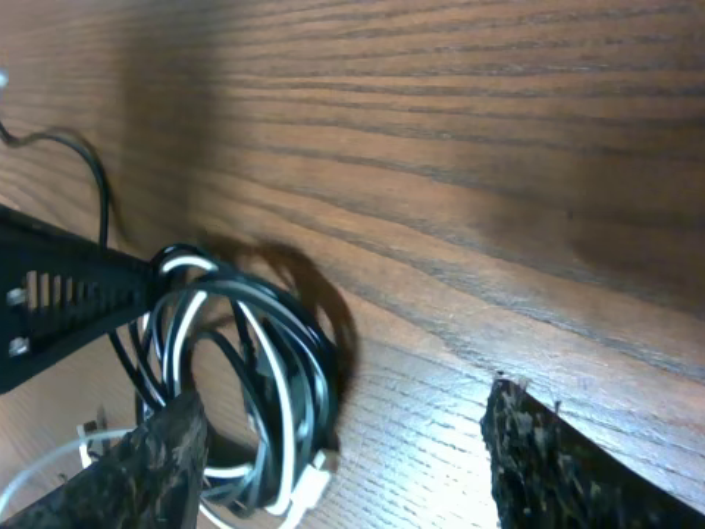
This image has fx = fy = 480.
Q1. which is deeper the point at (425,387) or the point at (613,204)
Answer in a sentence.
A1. The more distant is the point at (425,387).

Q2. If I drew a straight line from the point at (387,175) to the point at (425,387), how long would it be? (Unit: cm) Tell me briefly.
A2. Close to 7.3 cm.

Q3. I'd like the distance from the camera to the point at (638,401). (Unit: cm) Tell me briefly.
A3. About 12.5 cm from the camera.

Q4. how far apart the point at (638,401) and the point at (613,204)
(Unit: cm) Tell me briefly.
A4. 5.1 cm or so.

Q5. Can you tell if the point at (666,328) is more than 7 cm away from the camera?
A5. yes

